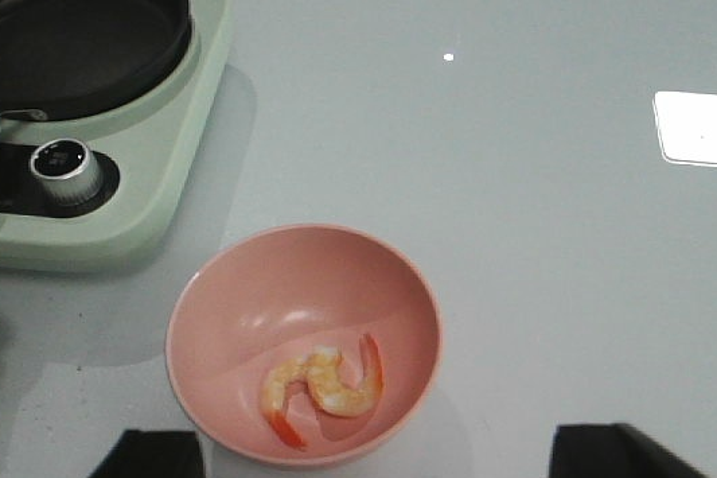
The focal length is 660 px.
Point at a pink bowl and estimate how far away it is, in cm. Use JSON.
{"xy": [293, 288], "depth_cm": 37.2}
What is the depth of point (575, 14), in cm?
56.5
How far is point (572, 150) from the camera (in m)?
0.476
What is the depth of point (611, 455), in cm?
9.9
